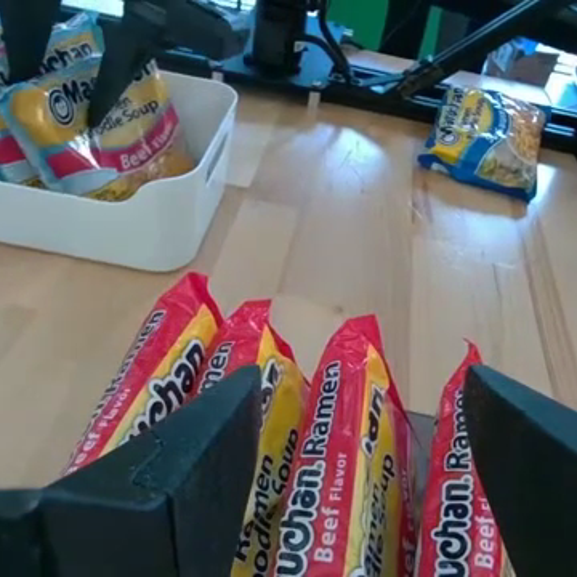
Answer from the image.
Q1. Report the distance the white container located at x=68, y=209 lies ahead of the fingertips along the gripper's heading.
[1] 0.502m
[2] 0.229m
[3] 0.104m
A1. 2

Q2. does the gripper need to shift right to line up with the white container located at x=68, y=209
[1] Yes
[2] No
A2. 2

